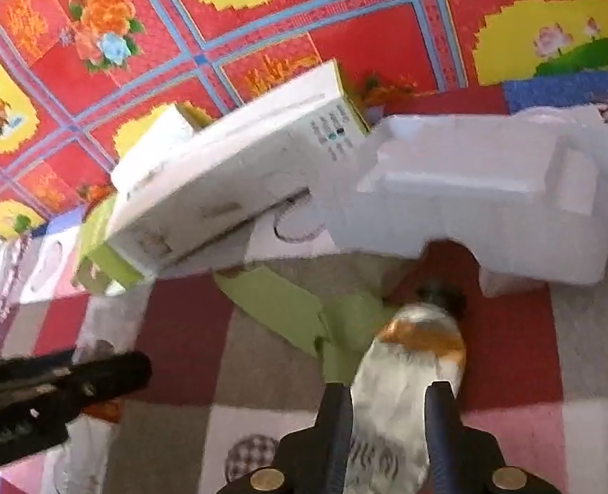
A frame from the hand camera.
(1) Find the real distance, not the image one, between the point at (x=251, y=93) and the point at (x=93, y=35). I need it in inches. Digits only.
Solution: 5.0
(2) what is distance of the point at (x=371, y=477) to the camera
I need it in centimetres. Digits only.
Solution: 12.1
